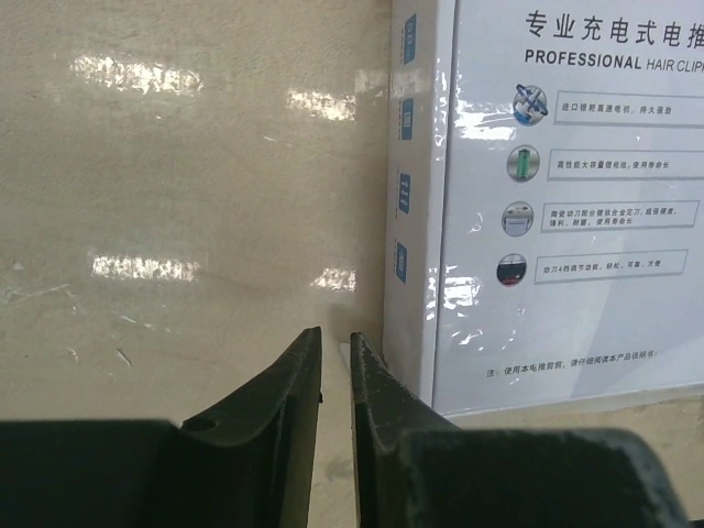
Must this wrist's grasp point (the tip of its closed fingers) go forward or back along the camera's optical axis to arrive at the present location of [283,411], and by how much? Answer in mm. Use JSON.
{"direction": "back", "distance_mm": 60}

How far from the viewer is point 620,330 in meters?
0.18

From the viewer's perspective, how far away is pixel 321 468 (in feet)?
0.80

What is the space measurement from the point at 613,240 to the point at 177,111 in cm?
18.8

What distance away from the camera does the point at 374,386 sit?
9.7 cm

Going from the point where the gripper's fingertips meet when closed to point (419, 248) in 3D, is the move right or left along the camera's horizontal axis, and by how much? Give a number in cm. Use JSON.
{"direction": "right", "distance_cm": 3.1}

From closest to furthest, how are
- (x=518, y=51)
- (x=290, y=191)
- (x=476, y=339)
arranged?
(x=518, y=51) < (x=476, y=339) < (x=290, y=191)

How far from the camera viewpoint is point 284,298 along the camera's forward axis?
0.21m

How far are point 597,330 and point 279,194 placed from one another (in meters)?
0.15

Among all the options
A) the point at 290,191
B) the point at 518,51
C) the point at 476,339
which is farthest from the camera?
the point at 290,191

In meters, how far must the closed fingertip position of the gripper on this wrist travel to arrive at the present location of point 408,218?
0.06

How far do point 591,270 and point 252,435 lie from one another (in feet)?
0.51

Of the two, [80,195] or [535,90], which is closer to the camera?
[535,90]

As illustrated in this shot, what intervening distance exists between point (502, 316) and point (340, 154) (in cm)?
10.2

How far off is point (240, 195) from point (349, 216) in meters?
0.05

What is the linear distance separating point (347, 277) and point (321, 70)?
97 mm

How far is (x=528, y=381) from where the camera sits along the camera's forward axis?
182 millimetres

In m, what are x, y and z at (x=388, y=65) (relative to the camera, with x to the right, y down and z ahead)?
(0.013, -0.092, 0.193)

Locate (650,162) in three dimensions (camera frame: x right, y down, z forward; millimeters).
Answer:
(114, -41, 165)

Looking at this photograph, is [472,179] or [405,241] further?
[405,241]

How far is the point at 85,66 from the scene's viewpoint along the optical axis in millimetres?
169

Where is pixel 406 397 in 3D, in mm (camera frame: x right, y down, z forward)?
(10, 27, 89)

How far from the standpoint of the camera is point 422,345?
0.17 metres

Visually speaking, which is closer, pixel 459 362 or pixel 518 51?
pixel 518 51

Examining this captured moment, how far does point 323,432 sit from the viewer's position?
0.24 metres

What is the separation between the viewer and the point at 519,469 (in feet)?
0.10

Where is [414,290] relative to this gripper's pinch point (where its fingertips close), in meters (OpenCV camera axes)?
(0.030, -0.015, 0.021)
